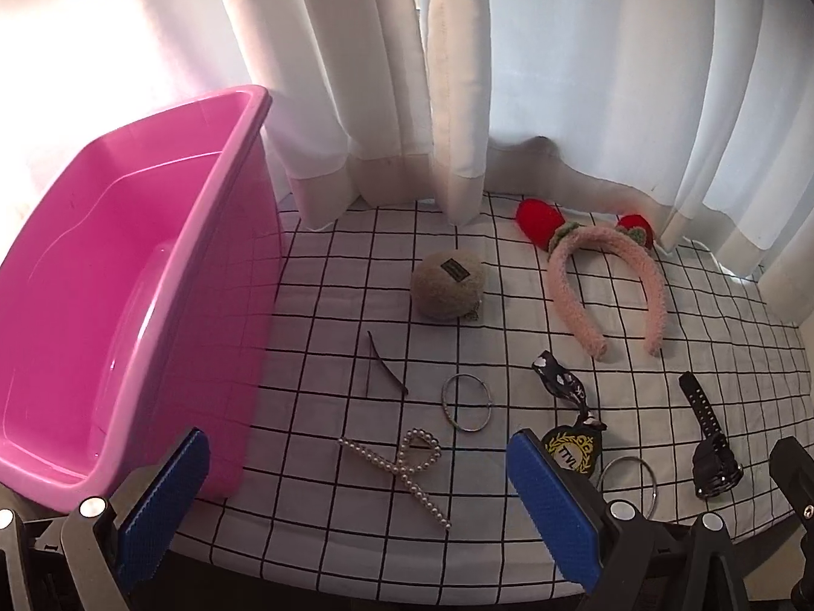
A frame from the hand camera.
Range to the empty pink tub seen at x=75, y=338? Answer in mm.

316 millimetres

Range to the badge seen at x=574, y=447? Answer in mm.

250 millimetres

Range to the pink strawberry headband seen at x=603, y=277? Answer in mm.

351 millimetres

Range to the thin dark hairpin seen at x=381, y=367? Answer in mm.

330 millimetres

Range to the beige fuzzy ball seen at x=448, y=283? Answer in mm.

319 millimetres

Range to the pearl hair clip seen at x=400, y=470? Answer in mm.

282 millimetres

